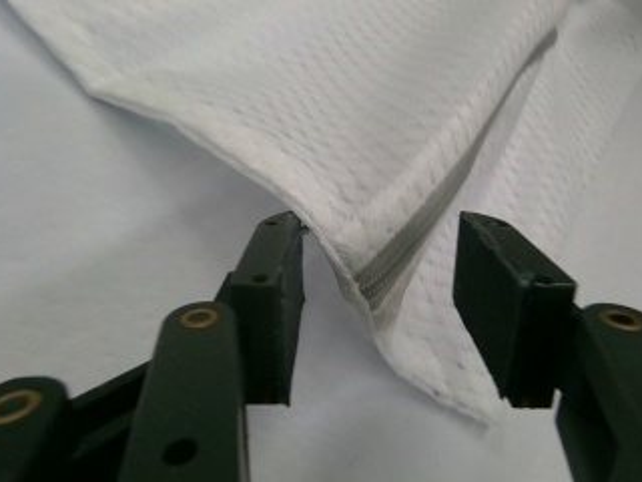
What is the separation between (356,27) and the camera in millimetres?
179

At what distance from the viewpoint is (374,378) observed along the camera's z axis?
0.13 metres

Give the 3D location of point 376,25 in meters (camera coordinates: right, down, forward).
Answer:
(0.024, -0.092, 0.183)

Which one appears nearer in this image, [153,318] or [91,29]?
[153,318]

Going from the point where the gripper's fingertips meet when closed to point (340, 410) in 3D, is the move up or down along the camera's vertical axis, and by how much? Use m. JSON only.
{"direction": "down", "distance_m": 0.043}

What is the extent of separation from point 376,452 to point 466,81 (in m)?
0.15

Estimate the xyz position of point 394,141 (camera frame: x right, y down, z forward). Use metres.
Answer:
(0.027, -0.036, 0.158)

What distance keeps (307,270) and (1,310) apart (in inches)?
3.09

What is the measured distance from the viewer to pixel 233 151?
0.407 feet

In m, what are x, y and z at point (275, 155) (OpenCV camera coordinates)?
(-0.013, -0.026, 0.131)

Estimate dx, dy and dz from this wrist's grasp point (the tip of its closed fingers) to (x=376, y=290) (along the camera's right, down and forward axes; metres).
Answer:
(0.002, 0.008, 0.016)

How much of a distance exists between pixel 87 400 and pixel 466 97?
0.555 feet

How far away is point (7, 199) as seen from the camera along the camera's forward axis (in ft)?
0.39

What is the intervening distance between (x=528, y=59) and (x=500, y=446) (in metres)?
0.17

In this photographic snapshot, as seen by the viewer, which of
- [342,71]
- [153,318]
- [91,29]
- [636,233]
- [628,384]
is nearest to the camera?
[628,384]

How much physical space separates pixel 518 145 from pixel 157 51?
14.9cm

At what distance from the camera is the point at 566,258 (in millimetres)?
175

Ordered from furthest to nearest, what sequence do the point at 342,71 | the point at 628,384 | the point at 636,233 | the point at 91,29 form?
1. the point at 636,233
2. the point at 342,71
3. the point at 91,29
4. the point at 628,384

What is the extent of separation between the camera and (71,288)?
11.6 centimetres

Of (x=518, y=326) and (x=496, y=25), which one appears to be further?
(x=496, y=25)

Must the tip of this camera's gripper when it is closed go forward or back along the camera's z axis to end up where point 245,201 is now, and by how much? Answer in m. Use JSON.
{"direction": "forward", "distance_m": 0.022}

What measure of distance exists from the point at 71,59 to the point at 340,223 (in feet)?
0.33

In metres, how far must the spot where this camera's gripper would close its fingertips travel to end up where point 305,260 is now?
0.03

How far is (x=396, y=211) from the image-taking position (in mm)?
133

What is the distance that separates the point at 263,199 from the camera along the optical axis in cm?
13.3

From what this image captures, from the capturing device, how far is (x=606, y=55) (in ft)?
0.77

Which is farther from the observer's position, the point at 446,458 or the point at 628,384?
the point at 446,458
